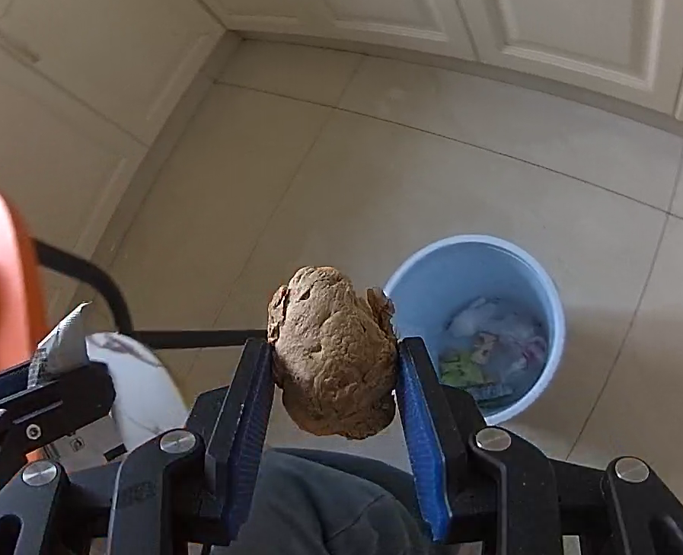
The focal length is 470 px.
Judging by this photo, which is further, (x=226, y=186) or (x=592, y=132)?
(x=226, y=186)

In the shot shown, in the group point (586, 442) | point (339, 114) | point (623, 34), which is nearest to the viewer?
point (623, 34)

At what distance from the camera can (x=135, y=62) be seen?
1.079m

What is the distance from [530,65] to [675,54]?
0.303m

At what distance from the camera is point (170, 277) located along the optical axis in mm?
1166

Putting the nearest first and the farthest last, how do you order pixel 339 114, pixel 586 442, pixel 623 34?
pixel 623 34
pixel 586 442
pixel 339 114

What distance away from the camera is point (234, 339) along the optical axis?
2.578ft

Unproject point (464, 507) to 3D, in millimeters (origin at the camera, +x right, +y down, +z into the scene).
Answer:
(20, 37, 67)

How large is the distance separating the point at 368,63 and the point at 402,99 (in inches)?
6.17

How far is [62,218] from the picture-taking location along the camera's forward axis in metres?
1.105

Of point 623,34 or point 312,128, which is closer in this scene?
point 623,34

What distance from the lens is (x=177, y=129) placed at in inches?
50.56

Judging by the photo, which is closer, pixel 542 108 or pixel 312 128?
pixel 542 108

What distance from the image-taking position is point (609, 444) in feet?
2.175

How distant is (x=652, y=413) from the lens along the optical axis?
64.2 centimetres

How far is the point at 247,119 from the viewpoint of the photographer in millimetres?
1192

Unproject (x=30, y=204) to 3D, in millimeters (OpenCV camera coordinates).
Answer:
(-803, -169, 1010)

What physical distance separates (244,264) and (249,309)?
109 mm

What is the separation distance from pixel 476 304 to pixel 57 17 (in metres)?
1.126

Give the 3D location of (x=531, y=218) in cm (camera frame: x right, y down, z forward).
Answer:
(35.4, -10.4, 81.7)

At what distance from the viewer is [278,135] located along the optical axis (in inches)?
44.53

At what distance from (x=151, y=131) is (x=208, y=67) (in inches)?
10.41

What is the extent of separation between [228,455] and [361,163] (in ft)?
3.206
